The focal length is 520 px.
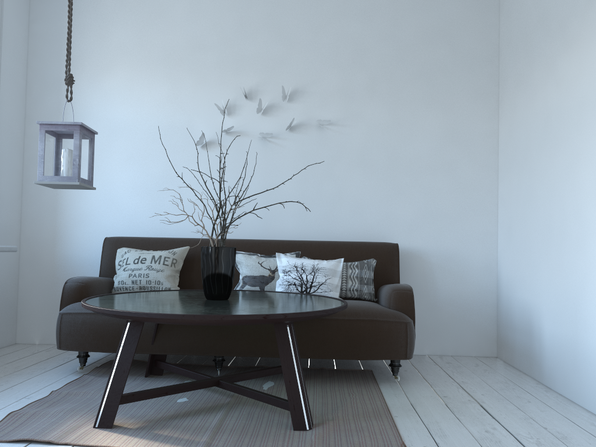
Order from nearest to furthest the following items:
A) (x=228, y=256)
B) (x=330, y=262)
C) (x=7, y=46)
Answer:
(x=228, y=256) → (x=330, y=262) → (x=7, y=46)

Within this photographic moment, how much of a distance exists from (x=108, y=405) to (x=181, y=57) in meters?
2.78

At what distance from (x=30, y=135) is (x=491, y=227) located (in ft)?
11.9

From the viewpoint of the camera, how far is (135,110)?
4.01 meters

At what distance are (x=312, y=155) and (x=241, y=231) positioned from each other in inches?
31.5

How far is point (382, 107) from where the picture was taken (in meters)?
3.94

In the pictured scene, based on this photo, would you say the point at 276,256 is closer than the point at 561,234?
No

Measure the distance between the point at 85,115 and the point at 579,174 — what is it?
11.3 ft

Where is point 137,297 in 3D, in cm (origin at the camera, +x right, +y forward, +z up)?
(-84, 268, -33)

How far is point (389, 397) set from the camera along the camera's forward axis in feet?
8.82

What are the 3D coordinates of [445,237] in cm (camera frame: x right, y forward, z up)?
(111, 389, -4)

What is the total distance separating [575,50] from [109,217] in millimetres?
3293

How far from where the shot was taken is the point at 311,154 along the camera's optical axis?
3.94 meters

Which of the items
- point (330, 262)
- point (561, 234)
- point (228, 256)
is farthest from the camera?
point (330, 262)

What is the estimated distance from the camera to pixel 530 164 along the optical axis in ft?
10.8

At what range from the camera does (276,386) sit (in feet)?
9.38

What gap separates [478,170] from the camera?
3894mm

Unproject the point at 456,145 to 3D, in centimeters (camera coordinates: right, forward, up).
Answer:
(120, 391, 66)

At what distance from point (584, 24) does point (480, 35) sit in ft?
4.40

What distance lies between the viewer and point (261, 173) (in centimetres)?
395

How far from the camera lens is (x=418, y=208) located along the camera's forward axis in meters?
3.90

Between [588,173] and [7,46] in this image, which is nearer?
[588,173]

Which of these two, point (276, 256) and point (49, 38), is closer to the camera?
point (276, 256)
